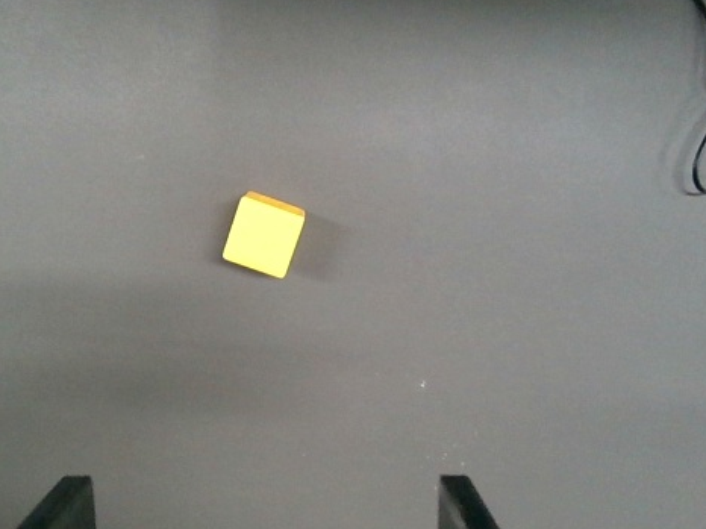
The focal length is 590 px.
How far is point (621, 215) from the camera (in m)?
0.483
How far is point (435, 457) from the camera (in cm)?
53.7
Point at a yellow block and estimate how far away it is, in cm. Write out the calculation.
Location: (267, 226)
Edge pixels: (252, 269), (275, 200)
Size in the image = √((275 - 252)² + (269 - 200)²) = 73 px
True size ≈ 5.5 cm
Depth = focal length · true size / size in the image = 590 · 5.5 / 73 = 44.5 cm
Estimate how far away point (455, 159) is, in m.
0.475
